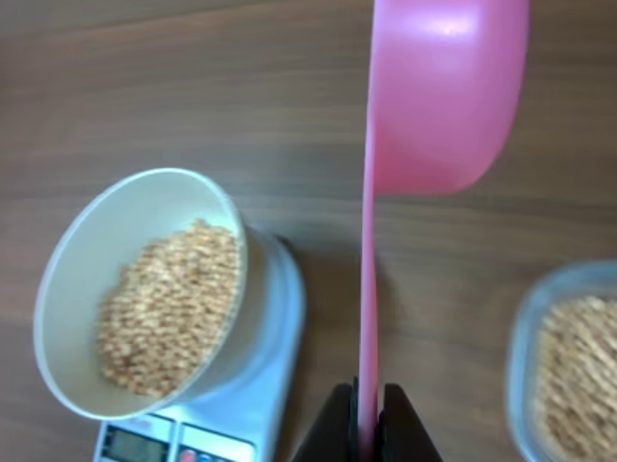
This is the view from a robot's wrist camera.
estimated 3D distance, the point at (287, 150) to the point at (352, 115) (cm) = 6.8
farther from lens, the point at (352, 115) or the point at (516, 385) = point at (352, 115)
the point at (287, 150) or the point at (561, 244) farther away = point at (287, 150)
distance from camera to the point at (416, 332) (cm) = 34.2
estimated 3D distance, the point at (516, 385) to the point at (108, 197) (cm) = 30.4
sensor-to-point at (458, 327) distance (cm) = 32.9
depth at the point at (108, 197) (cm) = 37.8
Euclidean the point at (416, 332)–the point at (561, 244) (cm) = 11.7
